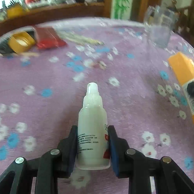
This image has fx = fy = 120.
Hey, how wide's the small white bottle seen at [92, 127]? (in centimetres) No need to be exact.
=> roughly 3 centimetres
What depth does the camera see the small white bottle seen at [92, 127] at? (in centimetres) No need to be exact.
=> Roughly 10 centimetres.
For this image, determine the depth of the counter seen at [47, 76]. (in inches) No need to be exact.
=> The depth is 9 inches.
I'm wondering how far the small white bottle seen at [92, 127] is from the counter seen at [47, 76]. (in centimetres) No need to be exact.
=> 16 centimetres or so.
